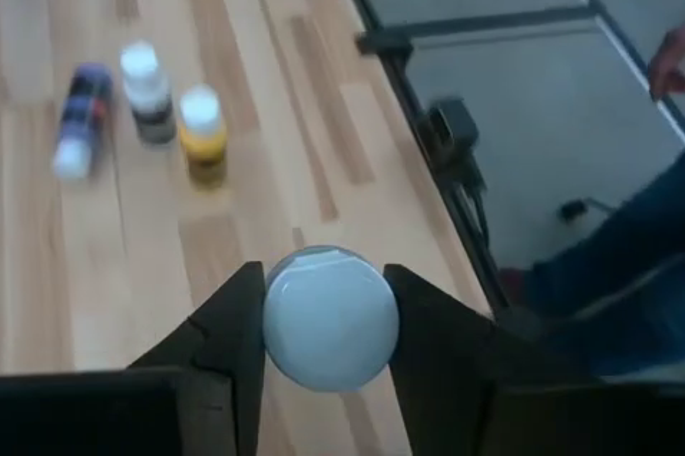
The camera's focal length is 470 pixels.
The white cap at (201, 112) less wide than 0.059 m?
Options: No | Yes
Yes
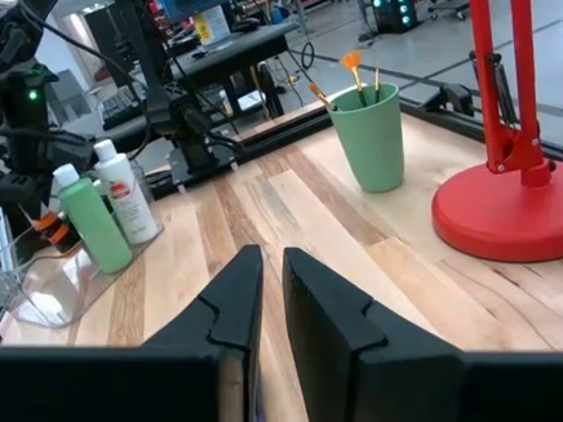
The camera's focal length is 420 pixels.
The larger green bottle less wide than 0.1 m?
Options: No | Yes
Yes
